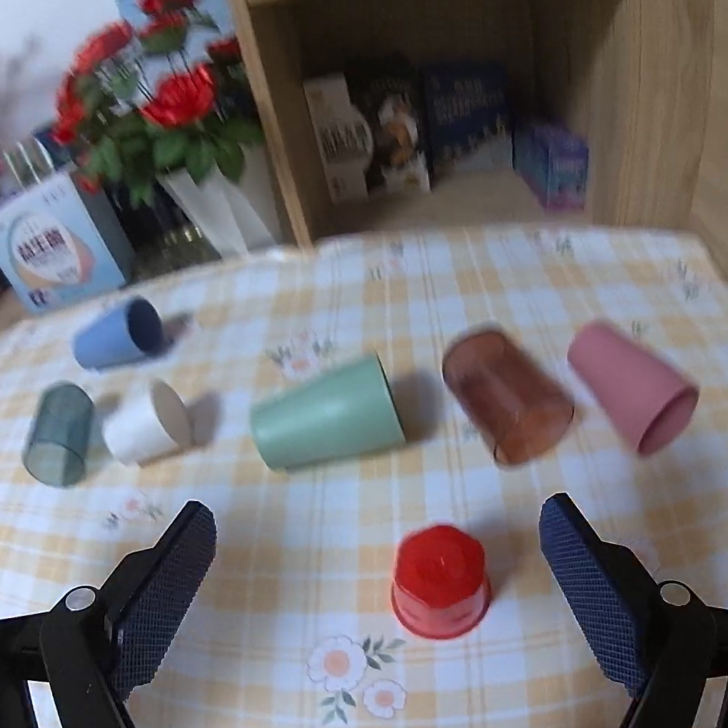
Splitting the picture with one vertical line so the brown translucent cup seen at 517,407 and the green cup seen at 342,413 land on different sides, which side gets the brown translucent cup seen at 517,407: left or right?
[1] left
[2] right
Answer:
[2]
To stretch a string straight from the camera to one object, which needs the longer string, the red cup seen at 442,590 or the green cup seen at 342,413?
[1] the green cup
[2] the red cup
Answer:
[1]
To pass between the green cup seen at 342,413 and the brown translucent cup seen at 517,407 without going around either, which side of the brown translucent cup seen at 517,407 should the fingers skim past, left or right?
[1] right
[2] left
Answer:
[2]
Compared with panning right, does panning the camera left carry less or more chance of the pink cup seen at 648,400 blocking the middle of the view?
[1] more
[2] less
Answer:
[2]
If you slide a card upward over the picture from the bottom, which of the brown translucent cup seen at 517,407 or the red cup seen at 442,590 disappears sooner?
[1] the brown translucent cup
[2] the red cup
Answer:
[2]
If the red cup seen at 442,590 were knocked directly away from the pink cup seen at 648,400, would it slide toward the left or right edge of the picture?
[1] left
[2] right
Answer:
[1]
